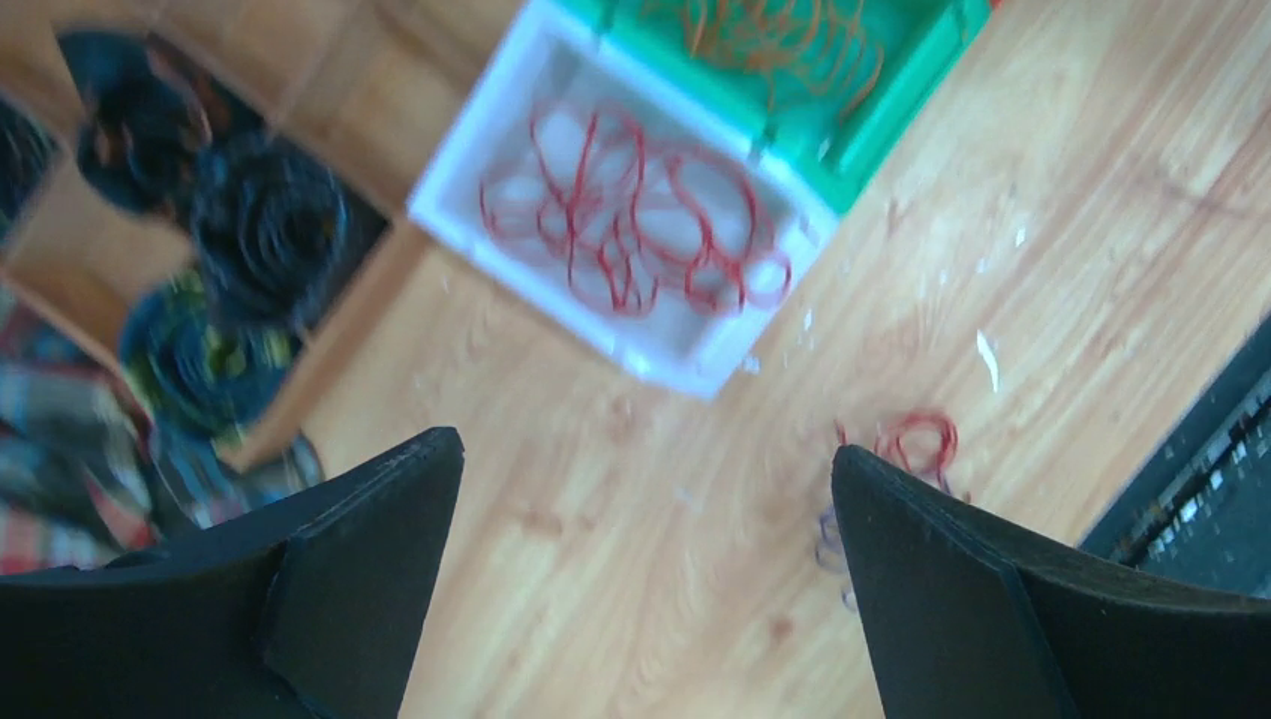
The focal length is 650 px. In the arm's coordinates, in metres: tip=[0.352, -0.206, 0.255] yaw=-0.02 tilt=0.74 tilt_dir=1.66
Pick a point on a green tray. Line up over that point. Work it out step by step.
Green tray: at (835, 149)
Where the gripper would land: (687, 347)
Offset right in the image ≈ 0.073 m
Offset up in the image ≈ 0.105 m
Image right, in the arm's axes = (cos(yaw), sin(yaw)) = (cos(-0.02), sin(-0.02)) = (1.000, -0.020)
Image up, in the arm's axes = (-sin(yaw), cos(yaw)) = (0.020, 1.000)
Move = offset right * image right + offset up * image up = 0.073 * (1.000, -0.020) + 0.105 * (0.020, 1.000) = (0.075, 0.104) m
Goal = tip + move = (0.352, -0.206) + (0.075, 0.104) = (0.427, -0.102) m
Length of the move = sqrt(0.075^2 + 0.104^2) = 0.128 m
Lined up to begin with (within 0.02 m)? 0.128 >= 0.02, so no
